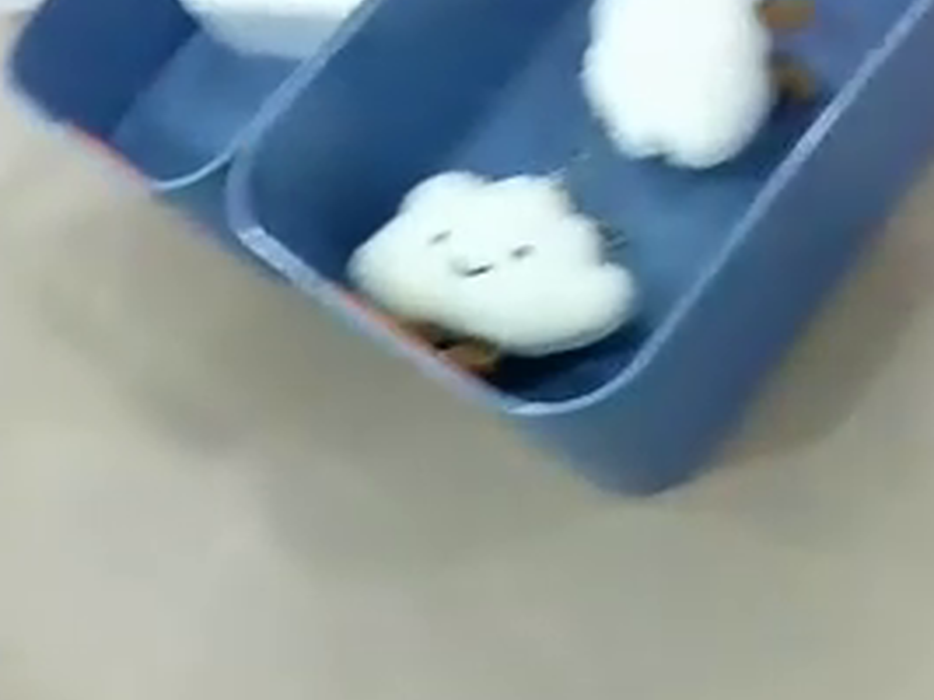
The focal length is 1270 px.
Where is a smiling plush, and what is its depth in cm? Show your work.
Location: (491, 264)
Opposite edges: (388, 224), (633, 297)
Size in pixels = √((633 − 388)² + (297 − 224)²) = 256 px
Actual size ≈ 9.8 cm
Depth = focal length × actual size ÷ size in pixels = 1270 × 9.8 ÷ 256 = 48.6 cm
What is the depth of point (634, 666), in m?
0.442
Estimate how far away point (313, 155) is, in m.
0.489
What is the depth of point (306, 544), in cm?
50.5
